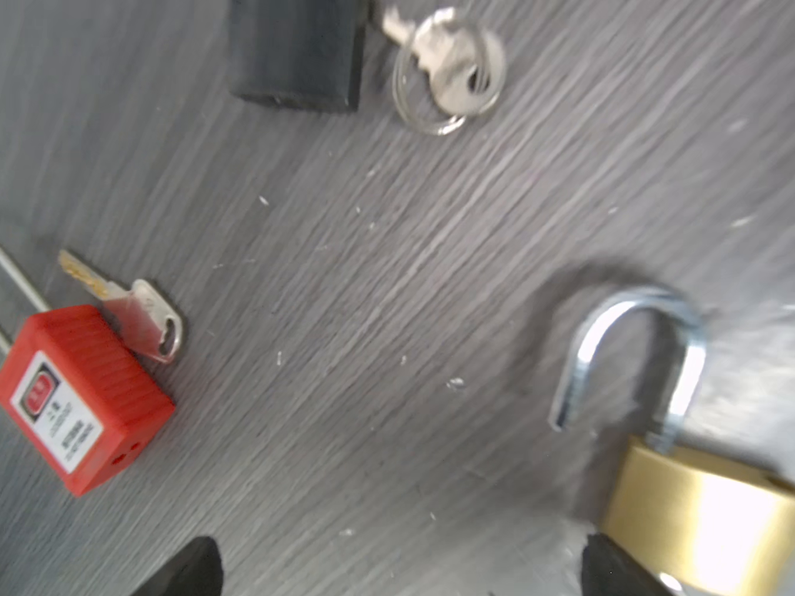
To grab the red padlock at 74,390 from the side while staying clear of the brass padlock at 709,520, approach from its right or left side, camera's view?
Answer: Left.
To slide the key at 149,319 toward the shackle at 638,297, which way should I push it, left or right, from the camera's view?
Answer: Right.
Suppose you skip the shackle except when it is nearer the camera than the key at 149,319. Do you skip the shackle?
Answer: No.
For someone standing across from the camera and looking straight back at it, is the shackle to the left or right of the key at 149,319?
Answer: Left.
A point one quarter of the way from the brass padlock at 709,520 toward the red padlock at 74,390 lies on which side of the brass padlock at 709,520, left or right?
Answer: Left.
